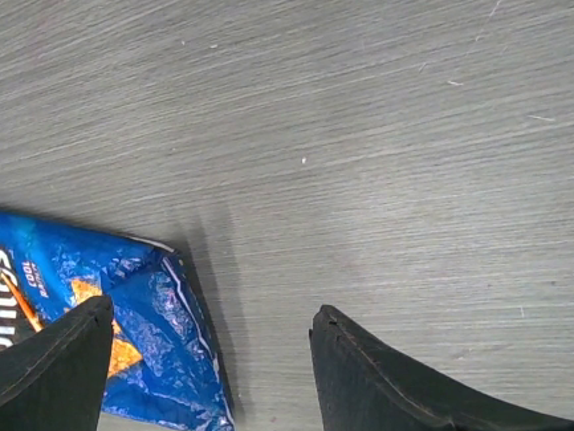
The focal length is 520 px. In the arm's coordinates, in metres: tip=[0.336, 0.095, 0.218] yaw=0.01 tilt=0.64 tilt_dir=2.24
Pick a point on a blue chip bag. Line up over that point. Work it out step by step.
Blue chip bag: pixel (7, 275)
Spot straight below the gripper: (350, 166)
Error right in the image ≈ -0.277 m
Error up in the image ≈ -0.118 m
Image right, in the arm's axes = (cos(yaw), sin(yaw)) = (cos(0.01), sin(0.01)) = (1.000, 0.010)
Image up, in the arm's axes = (-sin(yaw), cos(yaw)) = (-0.010, 1.000)
Move = error right × image right + error up × image up = -0.277 × (1.000, 0.010) + (-0.118) × (-0.010, 1.000) = (-0.276, -0.121) m
Goal = tip + move = (0.336, 0.095) + (-0.276, -0.121) = (0.060, -0.026) m
Distance to move = √((-0.276)² + (-0.121)²) = 0.301 m
Lined up to begin with (within 0.02 m)? 0.301 ≥ 0.02, so no
